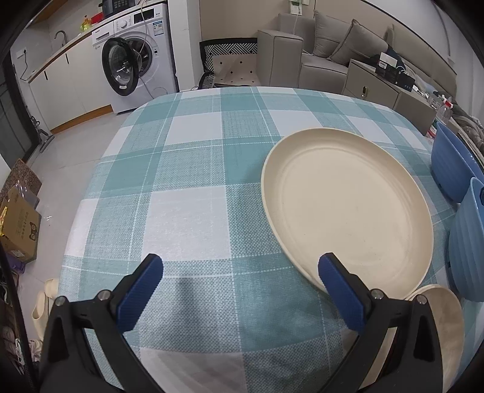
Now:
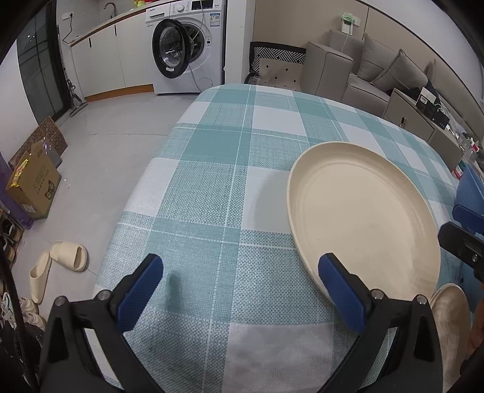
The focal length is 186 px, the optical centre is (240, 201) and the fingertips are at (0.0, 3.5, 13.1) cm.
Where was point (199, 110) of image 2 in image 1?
[121, 138]
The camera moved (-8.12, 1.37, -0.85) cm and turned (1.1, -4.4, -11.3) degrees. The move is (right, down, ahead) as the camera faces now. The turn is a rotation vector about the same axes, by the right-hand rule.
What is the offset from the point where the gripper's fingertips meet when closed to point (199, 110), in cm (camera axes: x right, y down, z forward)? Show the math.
Same point in image 1: (121, 138)
Lens distortion: too large to triangulate
Depth by eye ≈ 25.9 cm
Right of the camera ≈ -6.4 cm
Down from the camera ≈ -14.0 cm
Offset = (right, down, depth) − fingertips = (-6.4, -14.0, 25.9) − (0.0, 3.5, 13.1) = (-6.4, -17.5, 12.8) cm
Would the fingertips close on that exact spot? no
